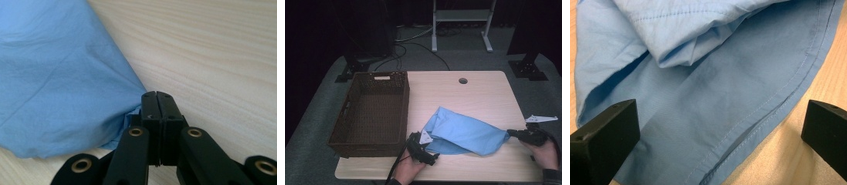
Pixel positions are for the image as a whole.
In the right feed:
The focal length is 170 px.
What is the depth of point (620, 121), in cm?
6.7
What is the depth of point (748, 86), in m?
0.110
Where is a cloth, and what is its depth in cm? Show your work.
Position in the image: (715, 117)
Endpoints: (576, 93), (803, 93)
Size in the image = 803 - 576 = 227 px
Physical size ≈ 12.8 cm
Distance from the camera = focal length × physical size / size in the image = 170 × 12.8 / 227 = 9.6 cm
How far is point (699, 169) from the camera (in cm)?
8.4
